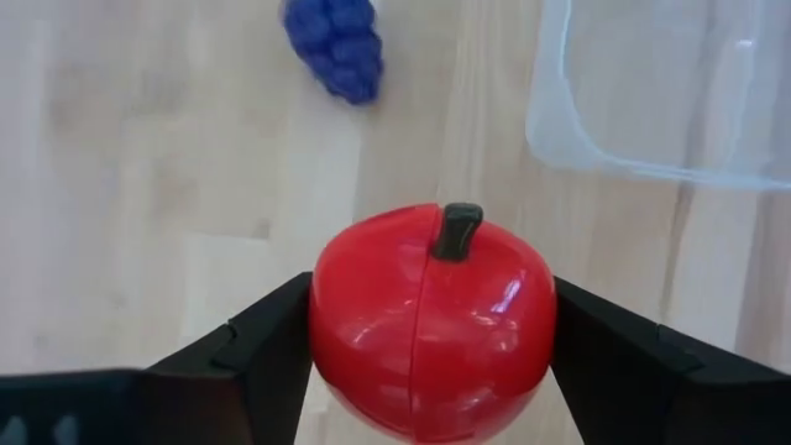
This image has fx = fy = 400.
wrist image vertical delta from the tool axis to the red fruit	1.7 centimetres up
move to the dark stem in tool frame	0.2 centimetres to the right, then 3.1 centimetres up, then 2.2 centimetres back
lateral gap from the gripper to the red fruit	0.3 centimetres to the left
the red fruit distance from viewpoint	7.8 centimetres
